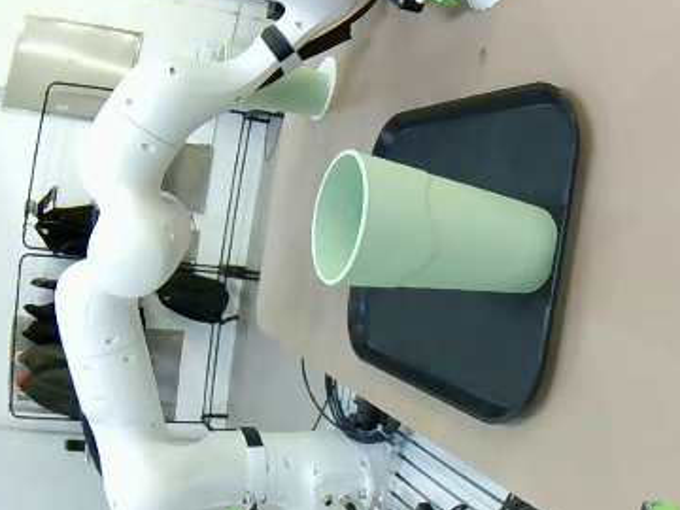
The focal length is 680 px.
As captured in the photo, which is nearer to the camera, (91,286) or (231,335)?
(91,286)

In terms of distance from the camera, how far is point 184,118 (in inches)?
30.53

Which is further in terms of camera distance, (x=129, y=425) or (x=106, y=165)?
(x=129, y=425)

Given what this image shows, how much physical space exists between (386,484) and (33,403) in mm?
3760

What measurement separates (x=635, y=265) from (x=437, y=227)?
12.8 centimetres

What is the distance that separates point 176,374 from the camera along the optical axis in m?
4.271

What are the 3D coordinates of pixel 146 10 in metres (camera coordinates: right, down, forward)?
(-1.266, -1.575, 4.121)

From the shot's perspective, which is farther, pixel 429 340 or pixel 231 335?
pixel 231 335

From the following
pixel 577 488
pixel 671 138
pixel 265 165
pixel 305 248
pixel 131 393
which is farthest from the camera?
pixel 265 165

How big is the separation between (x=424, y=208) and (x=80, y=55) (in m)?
4.172

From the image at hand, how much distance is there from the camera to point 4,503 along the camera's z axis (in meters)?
4.028

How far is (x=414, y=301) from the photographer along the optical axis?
0.656 metres

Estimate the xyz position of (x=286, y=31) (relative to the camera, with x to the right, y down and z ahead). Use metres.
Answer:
(-0.069, -0.270, 0.798)

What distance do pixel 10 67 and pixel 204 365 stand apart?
2.298 metres

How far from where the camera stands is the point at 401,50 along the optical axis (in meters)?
0.766

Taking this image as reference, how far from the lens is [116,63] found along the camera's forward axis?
4085 mm

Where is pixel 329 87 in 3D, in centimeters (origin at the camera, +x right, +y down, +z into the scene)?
(-1.8, -23.9, 96.5)

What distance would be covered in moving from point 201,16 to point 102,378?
384.2 cm

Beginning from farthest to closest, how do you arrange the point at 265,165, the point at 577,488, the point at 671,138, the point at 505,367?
1. the point at 265,165
2. the point at 505,367
3. the point at 577,488
4. the point at 671,138

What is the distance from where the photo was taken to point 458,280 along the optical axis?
45.1cm

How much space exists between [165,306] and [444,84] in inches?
143.04

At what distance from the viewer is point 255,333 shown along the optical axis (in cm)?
414.0

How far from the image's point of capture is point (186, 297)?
13.101ft
